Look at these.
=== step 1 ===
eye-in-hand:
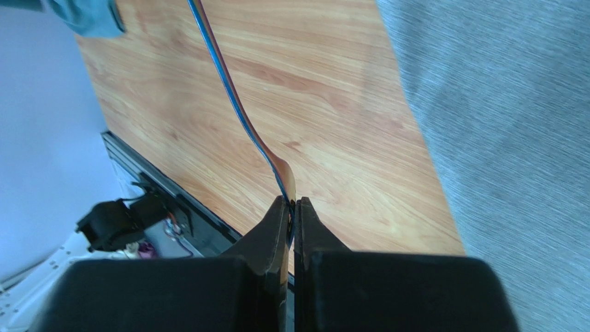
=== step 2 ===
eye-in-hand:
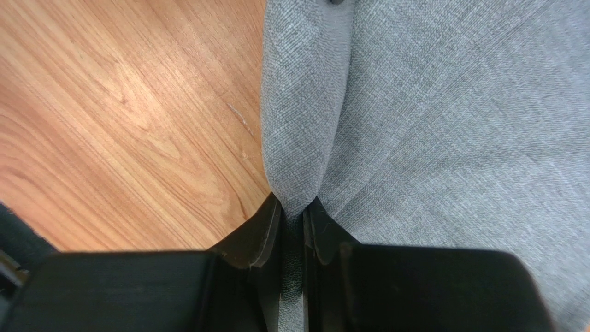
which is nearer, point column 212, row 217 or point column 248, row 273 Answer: point column 248, row 273
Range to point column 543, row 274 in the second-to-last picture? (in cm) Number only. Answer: 18.5
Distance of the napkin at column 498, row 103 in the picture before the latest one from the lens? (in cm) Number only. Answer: 16.2
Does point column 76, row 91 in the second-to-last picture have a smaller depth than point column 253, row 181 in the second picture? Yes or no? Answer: no
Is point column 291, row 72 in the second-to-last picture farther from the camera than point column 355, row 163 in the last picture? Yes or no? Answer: yes
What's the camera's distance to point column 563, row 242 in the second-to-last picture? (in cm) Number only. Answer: 17.0
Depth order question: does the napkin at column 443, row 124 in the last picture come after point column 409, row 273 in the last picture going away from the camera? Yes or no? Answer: yes
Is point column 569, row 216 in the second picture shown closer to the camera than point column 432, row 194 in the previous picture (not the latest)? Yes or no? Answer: yes
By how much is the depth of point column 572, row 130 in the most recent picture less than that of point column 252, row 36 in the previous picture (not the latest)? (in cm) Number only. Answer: 11.0
